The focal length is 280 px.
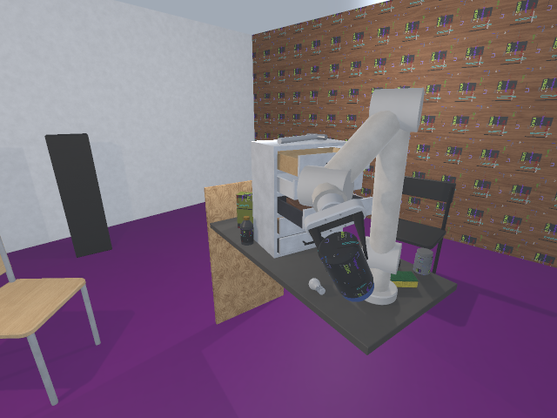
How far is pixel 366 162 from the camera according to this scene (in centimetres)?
71.8

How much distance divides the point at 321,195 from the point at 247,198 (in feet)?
2.987

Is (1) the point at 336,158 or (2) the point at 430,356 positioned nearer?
(1) the point at 336,158

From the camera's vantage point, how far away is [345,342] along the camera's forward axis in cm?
177.1

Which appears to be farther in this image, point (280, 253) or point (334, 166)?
point (280, 253)

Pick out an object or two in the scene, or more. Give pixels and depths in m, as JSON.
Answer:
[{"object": "sponge", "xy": [404, 279], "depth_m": 1.069}, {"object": "hammer", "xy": [302, 138], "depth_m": 1.290}, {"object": "jar", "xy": [423, 261], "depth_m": 1.128}]

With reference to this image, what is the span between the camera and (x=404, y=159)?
0.784m

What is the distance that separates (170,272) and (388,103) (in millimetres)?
2369

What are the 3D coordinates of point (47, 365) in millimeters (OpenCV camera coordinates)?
(-1320, 892, 1609)

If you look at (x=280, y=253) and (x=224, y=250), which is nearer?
(x=280, y=253)

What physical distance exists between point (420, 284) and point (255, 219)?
2.546 feet

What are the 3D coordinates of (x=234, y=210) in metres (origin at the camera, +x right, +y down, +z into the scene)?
(-0.274, 0.008, 1.755)

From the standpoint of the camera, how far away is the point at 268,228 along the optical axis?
128.7cm

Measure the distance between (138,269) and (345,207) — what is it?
2.491 meters

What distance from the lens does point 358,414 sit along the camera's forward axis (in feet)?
4.443

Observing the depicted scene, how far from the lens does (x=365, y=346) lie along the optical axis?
31.74 inches

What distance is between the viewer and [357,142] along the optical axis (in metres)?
0.711

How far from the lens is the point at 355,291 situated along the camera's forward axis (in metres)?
0.507
